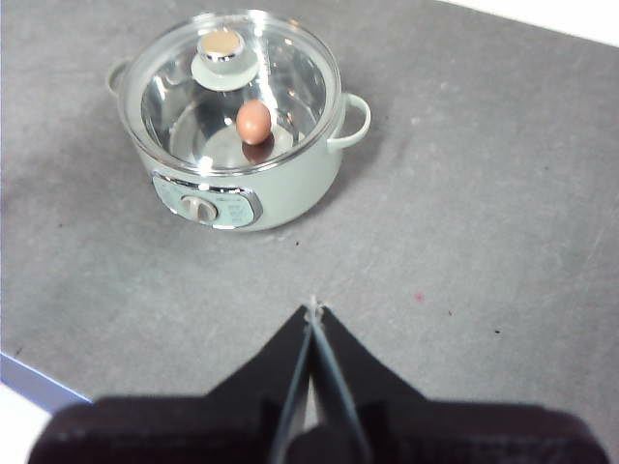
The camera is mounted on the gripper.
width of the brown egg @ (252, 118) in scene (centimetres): 4.0
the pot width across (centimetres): 24.0
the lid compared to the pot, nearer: lid
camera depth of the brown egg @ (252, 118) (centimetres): 52.0
